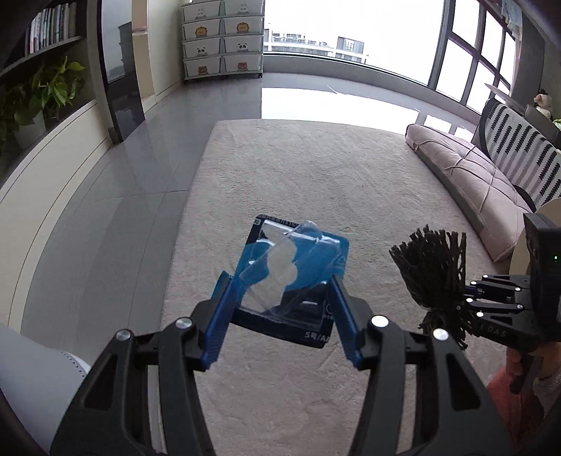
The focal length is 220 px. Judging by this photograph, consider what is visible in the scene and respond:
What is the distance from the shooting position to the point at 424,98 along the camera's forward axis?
1.908 metres

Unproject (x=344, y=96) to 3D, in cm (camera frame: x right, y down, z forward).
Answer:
(42.3, -88.8, 120.6)

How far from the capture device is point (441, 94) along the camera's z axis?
6.035 ft

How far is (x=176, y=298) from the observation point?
0.315 meters

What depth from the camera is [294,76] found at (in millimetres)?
1569

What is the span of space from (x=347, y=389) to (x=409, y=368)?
0.115 m

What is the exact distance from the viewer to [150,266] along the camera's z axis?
0.355m

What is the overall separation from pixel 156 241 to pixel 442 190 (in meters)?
0.828

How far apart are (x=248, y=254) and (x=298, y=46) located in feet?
8.191

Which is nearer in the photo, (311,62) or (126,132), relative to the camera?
(126,132)

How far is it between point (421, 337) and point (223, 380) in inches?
10.94

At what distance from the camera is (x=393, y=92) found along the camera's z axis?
1.784 m

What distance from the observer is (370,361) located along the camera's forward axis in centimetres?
6.0

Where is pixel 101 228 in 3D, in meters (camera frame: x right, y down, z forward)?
(-0.450, -0.001, 0.402)

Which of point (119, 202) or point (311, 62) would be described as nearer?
point (119, 202)

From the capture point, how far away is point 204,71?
133.4 centimetres

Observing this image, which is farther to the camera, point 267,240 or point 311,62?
point 311,62

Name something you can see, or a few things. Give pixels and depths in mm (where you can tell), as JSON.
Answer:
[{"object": "beige carpet", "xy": [316, 175], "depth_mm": 543}, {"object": "pink floor cushion", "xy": [470, 182]}, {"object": "plant", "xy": [53, 88]}, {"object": "clear plastic blister pack", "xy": [291, 267]}]
